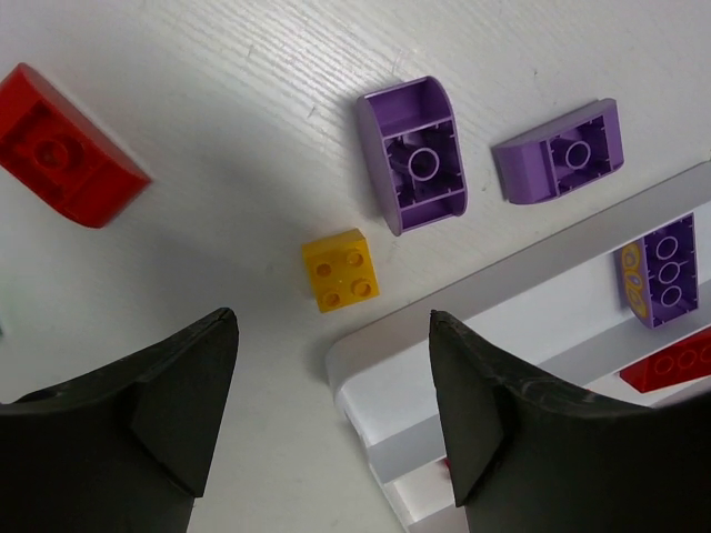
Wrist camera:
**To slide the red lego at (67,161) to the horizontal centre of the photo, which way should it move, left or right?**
right

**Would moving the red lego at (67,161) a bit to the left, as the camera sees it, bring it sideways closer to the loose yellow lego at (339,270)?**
no

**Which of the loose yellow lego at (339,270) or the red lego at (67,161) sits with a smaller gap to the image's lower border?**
the loose yellow lego

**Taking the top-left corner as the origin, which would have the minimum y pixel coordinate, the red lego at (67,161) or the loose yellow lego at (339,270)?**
the red lego

